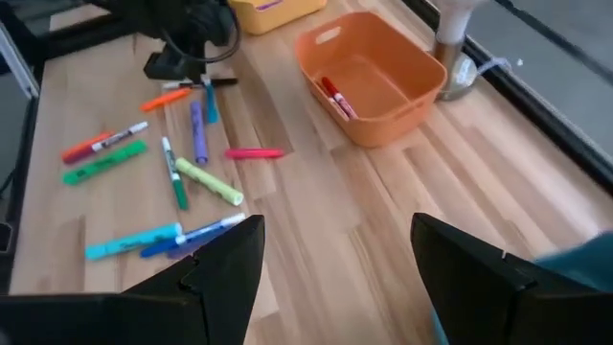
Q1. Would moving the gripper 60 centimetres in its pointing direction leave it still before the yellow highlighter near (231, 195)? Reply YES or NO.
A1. NO

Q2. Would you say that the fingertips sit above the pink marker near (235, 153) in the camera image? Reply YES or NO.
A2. NO

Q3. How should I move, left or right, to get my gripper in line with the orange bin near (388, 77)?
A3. right

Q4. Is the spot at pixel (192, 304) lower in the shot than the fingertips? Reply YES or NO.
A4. YES

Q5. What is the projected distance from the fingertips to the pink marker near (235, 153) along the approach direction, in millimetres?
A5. approximately 334 millimetres

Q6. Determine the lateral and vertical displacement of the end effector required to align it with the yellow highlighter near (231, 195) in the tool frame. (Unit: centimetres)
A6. left: 11.8 centimetres; down: 11.5 centimetres

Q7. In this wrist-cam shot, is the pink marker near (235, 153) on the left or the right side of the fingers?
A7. left

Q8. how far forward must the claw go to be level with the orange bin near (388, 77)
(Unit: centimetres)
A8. approximately 42.5 centimetres

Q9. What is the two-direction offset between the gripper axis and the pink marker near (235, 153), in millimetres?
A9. left: 123 millimetres; down: 76 millimetres

